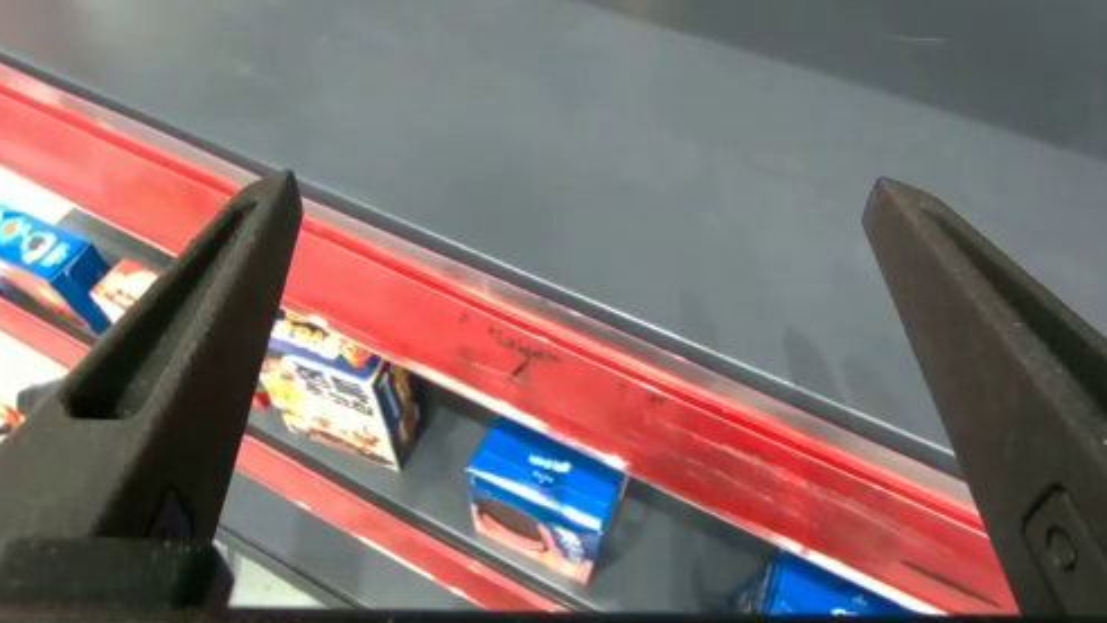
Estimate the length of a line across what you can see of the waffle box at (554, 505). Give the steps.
True span ≈ 9.4 cm
Edge pixels: (470, 463), (605, 531)
Span in pixels = √((605 − 470)² + (531 − 463)²) = 151 px
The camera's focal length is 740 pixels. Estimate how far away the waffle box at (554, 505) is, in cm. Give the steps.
Depth = focal length × true span / span in pixels = 740 × 9.4 / 151 = 46.1 cm
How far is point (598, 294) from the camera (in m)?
0.250
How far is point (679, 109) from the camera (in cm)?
30.6
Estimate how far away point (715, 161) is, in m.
0.290
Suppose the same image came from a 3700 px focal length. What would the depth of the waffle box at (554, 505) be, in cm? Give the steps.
Depth = focal length × true span / span in pixels = 3700 × 9.4 / 151 = 230.3 cm
